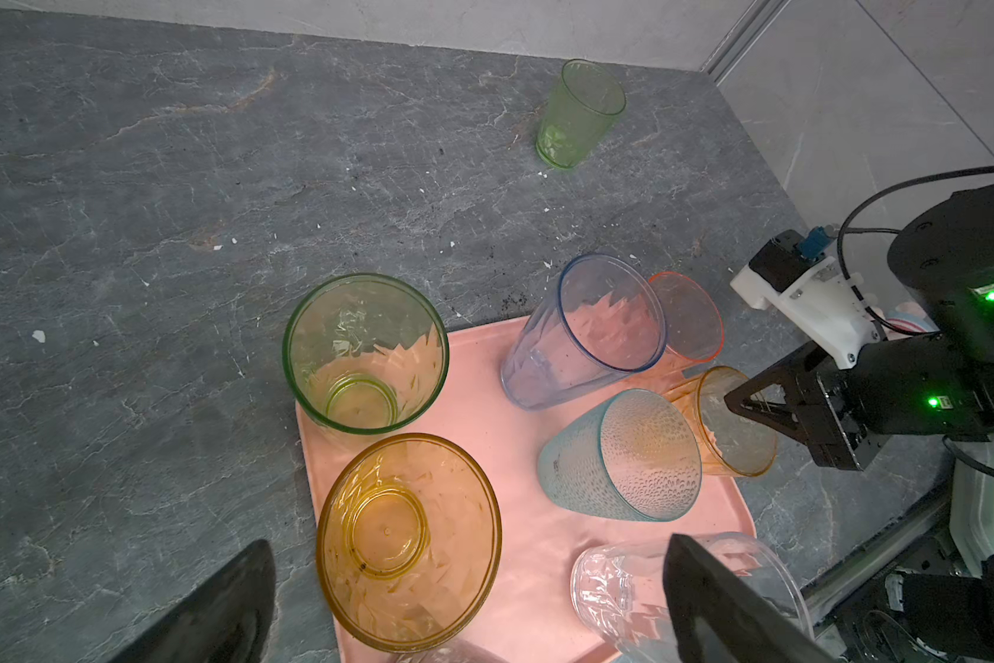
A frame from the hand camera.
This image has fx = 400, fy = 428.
**How far left or right should I steer the arm to line up with the salmon-pink tray located at (526, 625)? In meters, please.**
Something like 0.043 metres right.

**Figure out if the end effector must move up or down in its own image frame to point at the salmon-pink tray located at (526, 625).**
Head down to aim at the salmon-pink tray located at (526, 625).

**Estimate how much forward motion is left before the fingertips draw even with the salmon-pink tray located at (526, 625). In meters, please.**
0.118 metres from the fingertips.

